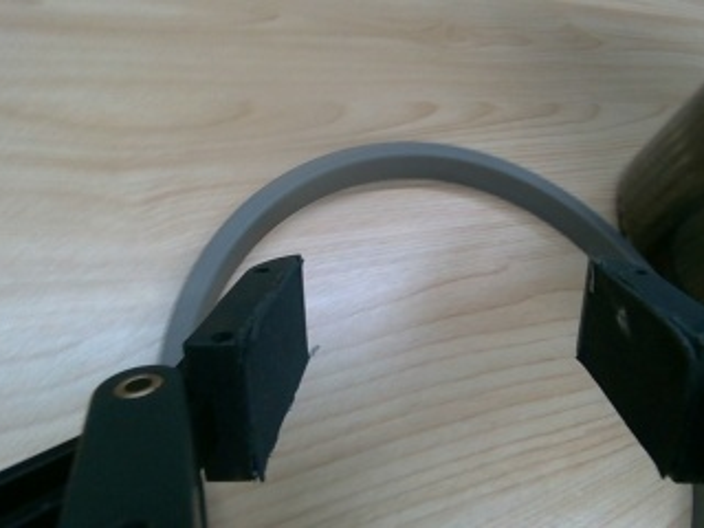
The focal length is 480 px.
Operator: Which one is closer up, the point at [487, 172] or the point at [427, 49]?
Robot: The point at [487, 172] sits closer.
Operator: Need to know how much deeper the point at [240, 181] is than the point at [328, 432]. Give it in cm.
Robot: It's 3.9 cm farther away.
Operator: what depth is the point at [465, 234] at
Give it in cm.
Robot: Approximately 20.5 cm.
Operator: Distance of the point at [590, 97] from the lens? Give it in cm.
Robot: Estimated at 28.3 cm.
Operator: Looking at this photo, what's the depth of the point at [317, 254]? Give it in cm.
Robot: About 18.4 cm from the camera.
